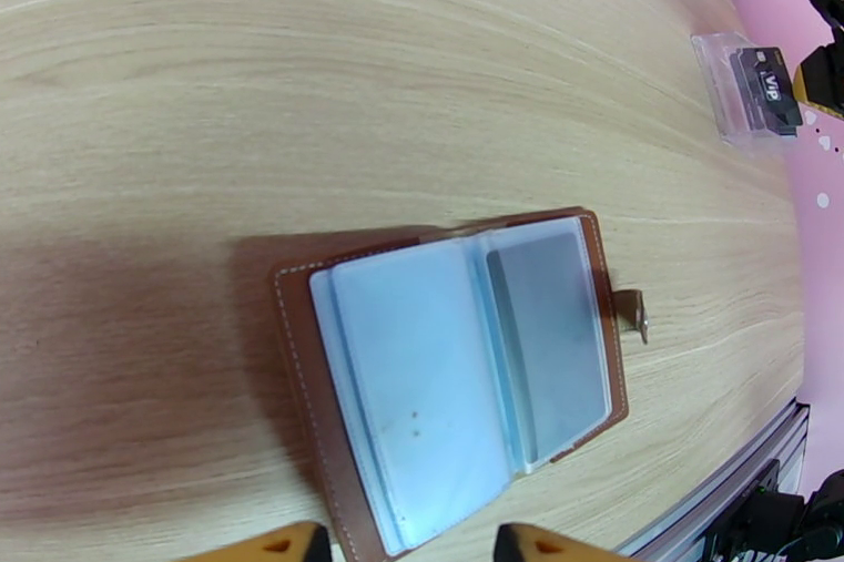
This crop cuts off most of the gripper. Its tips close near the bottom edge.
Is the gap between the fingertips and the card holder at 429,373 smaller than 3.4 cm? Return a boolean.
false

